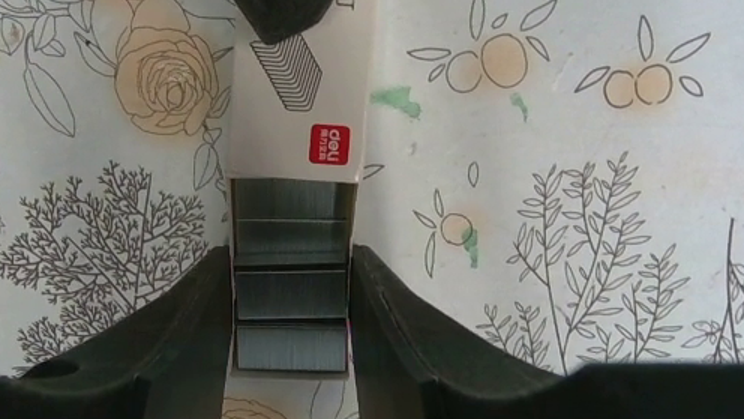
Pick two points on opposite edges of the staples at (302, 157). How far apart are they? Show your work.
Actual size ≈ 3.0 cm
Opposite edges: (227, 151), (362, 162)
Apparent size = sqrt((362 - 227)^2 + (162 - 151)^2) = 135 px
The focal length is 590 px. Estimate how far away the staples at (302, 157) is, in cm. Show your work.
Distance from the camera = focal length * actual size / apparent size = 590 * 3.0 / 135 = 13.1 cm
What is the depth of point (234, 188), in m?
0.133
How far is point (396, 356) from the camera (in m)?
0.080
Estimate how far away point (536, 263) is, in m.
0.151
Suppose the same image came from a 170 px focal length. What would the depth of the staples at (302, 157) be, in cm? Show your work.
Distance from the camera = focal length * actual size / apparent size = 170 * 3.0 / 135 = 3.8 cm
